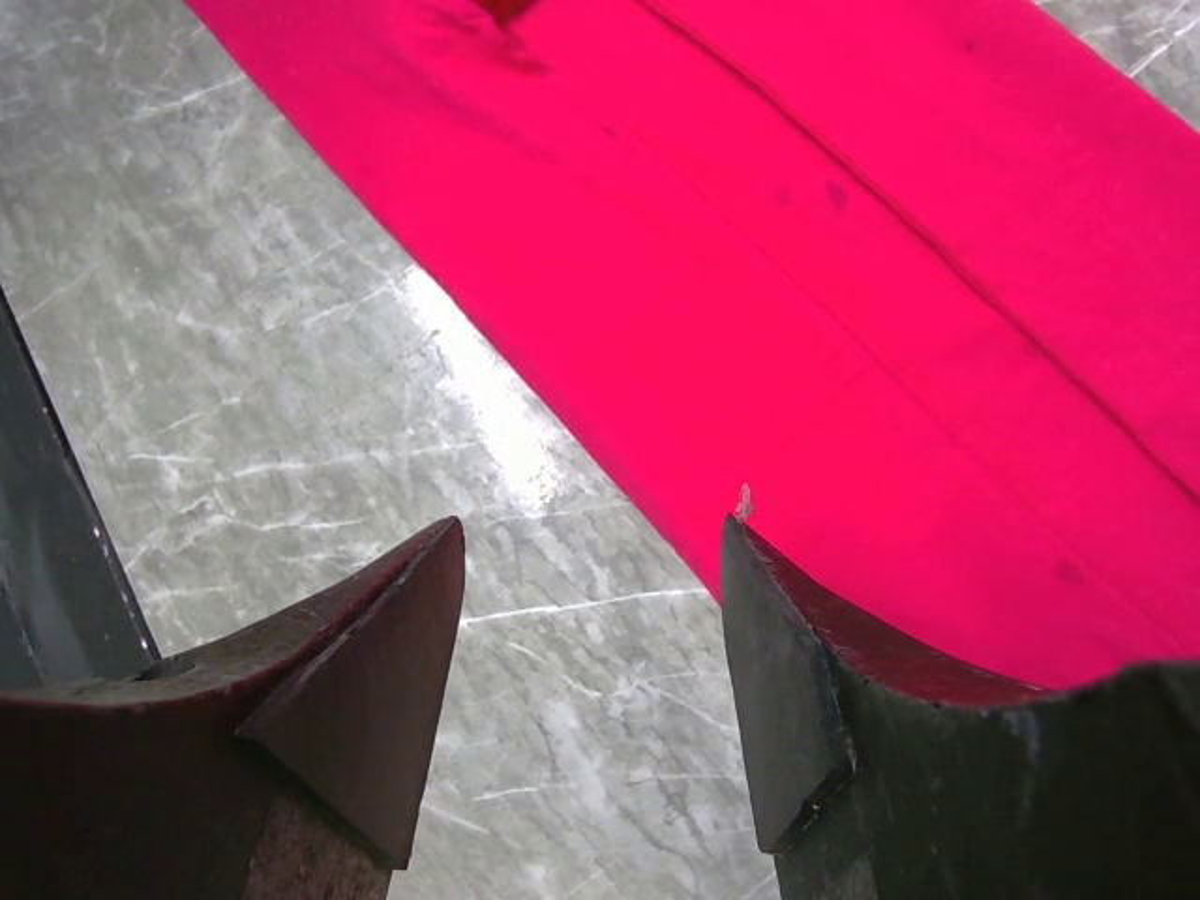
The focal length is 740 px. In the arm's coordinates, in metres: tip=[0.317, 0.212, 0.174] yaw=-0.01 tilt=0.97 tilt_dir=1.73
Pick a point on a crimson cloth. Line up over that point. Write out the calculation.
Crimson cloth: at (855, 261)
Spot straight below the gripper: (693, 519)
Error right in the image: about 0.065 m
Error up in the image: about 0.103 m
Image right, in the arm's axes = (cos(yaw), sin(yaw)) = (cos(-0.01), sin(-0.01)) = (1.000, -0.010)
Image up, in the arm's axes = (-sin(yaw), cos(yaw)) = (0.010, 1.000)
Move = error right * image right + error up * image up = 0.065 * (1.000, -0.010) + 0.103 * (0.010, 1.000) = (0.066, 0.102) m
Goal = tip + move = (0.317, 0.212) + (0.066, 0.102) = (0.383, 0.314) m
Distance to move = sqrt(0.066^2 + 0.102^2) = 0.121 m
Lined up to begin with (within 0.02 m)? 0.121 >= 0.02, so no
